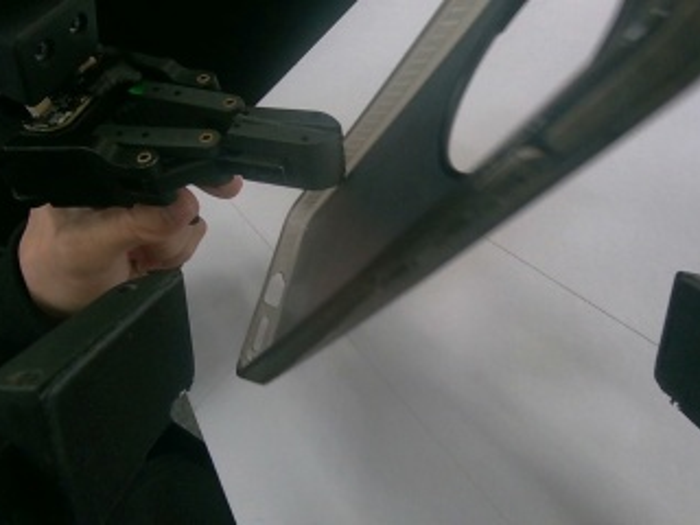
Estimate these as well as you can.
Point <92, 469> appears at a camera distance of 6.4 centimetres.
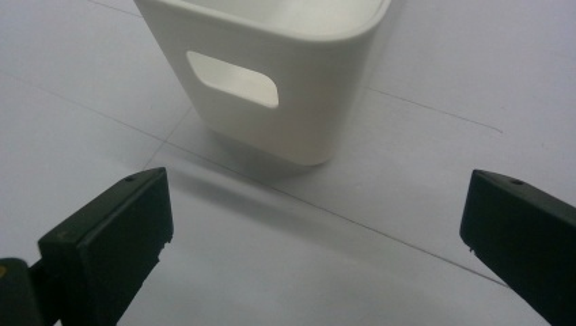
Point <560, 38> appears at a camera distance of 22.0 centimetres.
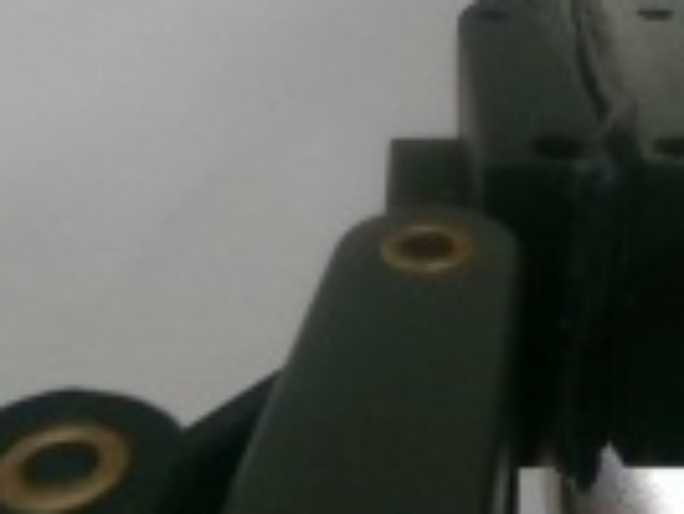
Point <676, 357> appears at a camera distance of 7.7 centimetres.
